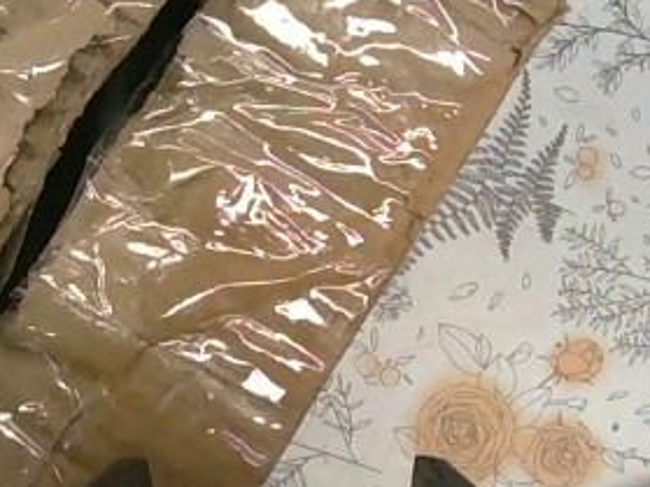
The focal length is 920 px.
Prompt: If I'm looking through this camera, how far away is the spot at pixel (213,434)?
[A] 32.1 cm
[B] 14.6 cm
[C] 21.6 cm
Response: B

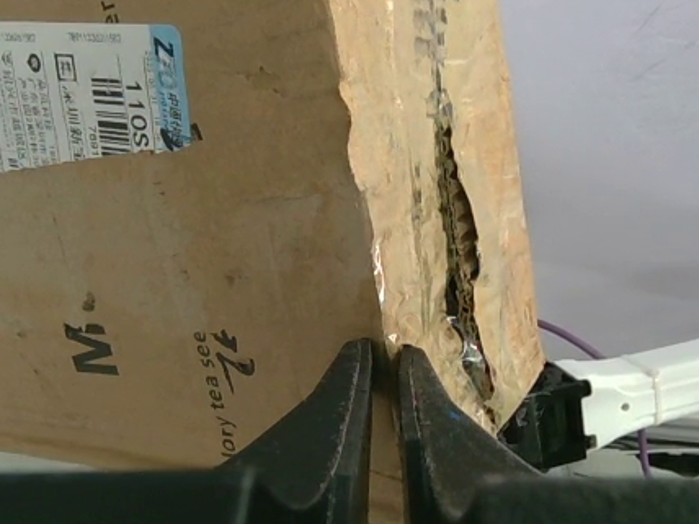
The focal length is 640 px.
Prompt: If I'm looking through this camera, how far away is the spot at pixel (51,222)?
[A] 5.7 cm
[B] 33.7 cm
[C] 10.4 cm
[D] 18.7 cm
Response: D

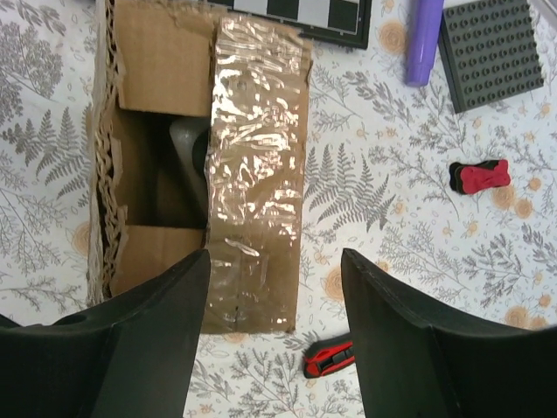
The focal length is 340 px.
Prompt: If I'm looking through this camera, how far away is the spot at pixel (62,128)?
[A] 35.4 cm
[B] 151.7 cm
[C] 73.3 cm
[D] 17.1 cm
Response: A

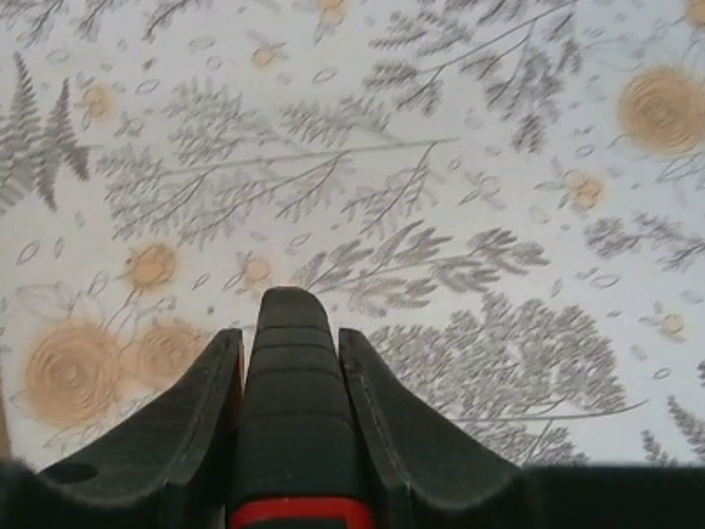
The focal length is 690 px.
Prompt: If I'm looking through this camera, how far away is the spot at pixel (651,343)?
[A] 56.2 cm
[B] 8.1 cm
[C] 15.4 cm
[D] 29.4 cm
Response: D

